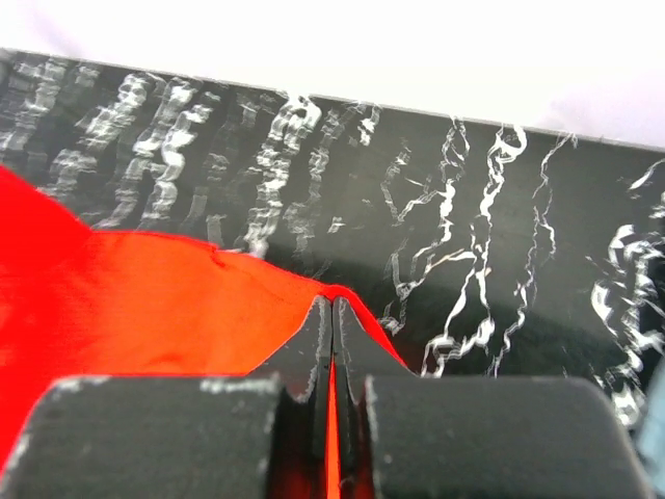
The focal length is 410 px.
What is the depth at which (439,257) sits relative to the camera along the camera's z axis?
1.143 ft

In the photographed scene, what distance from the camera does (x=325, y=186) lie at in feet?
1.300

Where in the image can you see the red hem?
[208, 301]

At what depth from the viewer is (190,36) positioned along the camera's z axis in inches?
16.08

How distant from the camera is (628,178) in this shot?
0.325 meters

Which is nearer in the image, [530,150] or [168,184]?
[530,150]

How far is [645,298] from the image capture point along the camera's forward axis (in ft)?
0.980

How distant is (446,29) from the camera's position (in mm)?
288

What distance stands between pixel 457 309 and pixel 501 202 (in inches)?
3.93

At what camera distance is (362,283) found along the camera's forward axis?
0.360 metres

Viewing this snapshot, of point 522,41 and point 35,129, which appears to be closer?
point 522,41

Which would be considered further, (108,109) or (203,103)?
(108,109)

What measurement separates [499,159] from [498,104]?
0.046 meters

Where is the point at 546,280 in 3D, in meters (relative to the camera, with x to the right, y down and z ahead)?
(0.166, 0.021, 0.321)

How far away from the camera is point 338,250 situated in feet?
1.229

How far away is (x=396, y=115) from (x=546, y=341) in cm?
24.3

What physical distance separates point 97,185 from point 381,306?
0.369 metres

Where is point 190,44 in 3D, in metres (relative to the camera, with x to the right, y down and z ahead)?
(-0.153, -0.219, 0.421)
